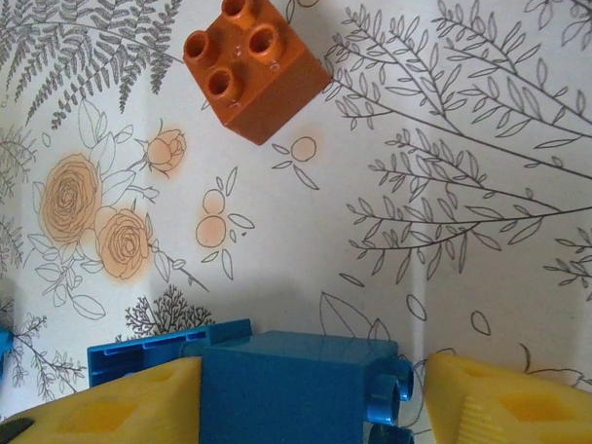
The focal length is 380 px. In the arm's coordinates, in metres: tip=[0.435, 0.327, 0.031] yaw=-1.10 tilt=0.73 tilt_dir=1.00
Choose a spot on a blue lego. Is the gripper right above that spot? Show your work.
Blue lego: at (288, 397)
Where the gripper would land: (319, 374)
Offset right in the image ≈ 0.000 m
Offset up in the image ≈ -0.001 m
Image right, in the arm's axes = (cos(yaw), sin(yaw)) = (cos(-1.10), sin(-1.10)) = (0.454, -0.891)
Image up, in the arm's axes = (-sin(yaw), cos(yaw)) = (0.891, 0.454)
Move = offset right · image right + offset up · image up = 0.000 · (0.454, -0.891) + (-0.001) · (0.891, 0.454) = (-0.001, 0.000) m
New position = tip + move = (0.435, 0.327) + (-0.001, 0.000) = (0.434, 0.327) m
Distance to move = √((-0.001)² + 0.000²) = 0.001 m
Lined up (within 0.02 m)? 0.001 < 0.02, so yes
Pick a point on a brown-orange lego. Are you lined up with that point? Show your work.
Brown-orange lego: at (254, 69)
Where the gripper would land: (319, 374)
Offset right in the image ≈ -0.013 m
Offset up in the image ≈ 0.081 m
Image right, in the arm's axes = (cos(yaw), sin(yaw)) = (cos(-1.10), sin(-1.10)) = (0.454, -0.891)
Image up, in the arm's axes = (-sin(yaw), cos(yaw)) = (0.891, 0.454)
Move = offset right · image right + offset up · image up = -0.013 · (0.454, -0.891) + 0.081 · (0.891, 0.454) = (0.066, 0.048) m
New position = tip + move = (0.435, 0.327) + (0.066, 0.048) = (0.501, 0.375) m
Distance to move = √(0.066² + 0.048²) = 0.082 m
Lined up (within 0.02 m)? 0.082 ≥ 0.02, so no
